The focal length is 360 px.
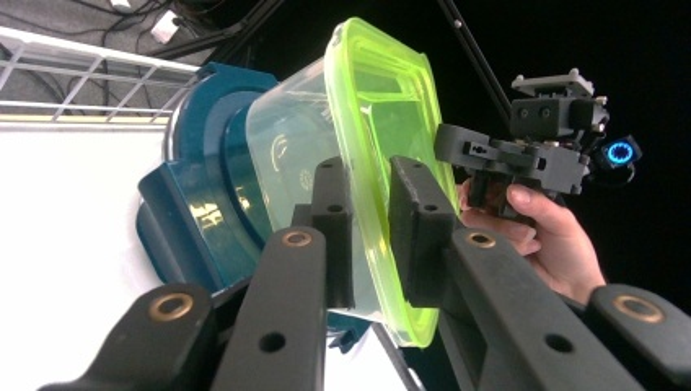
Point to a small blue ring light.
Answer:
(620, 150)

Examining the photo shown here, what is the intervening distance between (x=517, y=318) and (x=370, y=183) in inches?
2.55

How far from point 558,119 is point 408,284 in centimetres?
24.8

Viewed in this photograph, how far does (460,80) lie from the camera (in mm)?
1402

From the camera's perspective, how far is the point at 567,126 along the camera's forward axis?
27.2 cm

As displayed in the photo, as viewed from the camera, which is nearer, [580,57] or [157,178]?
[157,178]

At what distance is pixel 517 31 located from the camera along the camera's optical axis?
4.248 feet

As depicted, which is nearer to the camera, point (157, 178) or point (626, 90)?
point (157, 178)

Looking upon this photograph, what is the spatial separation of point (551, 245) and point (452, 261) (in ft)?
0.80

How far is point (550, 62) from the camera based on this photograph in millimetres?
1290

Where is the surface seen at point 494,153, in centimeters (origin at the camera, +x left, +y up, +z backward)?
(-9.9, 2.8, -23.6)

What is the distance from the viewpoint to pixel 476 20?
4.333ft

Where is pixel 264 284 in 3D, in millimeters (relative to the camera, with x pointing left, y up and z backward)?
(14, -15, -61)

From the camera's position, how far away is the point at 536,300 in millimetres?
56

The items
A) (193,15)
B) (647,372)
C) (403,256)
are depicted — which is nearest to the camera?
(647,372)

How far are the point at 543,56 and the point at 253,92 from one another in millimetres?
1422

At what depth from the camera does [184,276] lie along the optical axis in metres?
0.13

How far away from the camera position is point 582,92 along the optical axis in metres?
0.28
